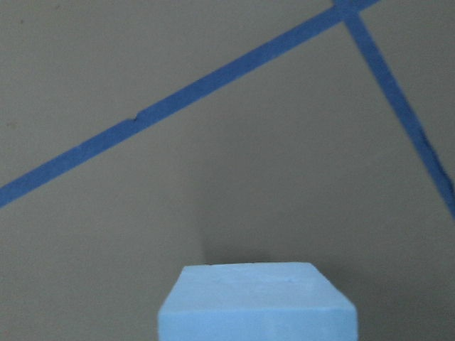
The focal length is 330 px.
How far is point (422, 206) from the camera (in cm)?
18.2
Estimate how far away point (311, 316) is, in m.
0.102
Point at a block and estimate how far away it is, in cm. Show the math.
Position in the image: (256, 302)
Endpoints: (164, 301), (350, 301)
Apparent size = 350 - 164 = 186 px
Physical size ~ 6.2 cm
Depth = focal length * physical size / apparent size = 330 * 6.2 / 186 = 11.0 cm
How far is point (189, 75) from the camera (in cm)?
18.5
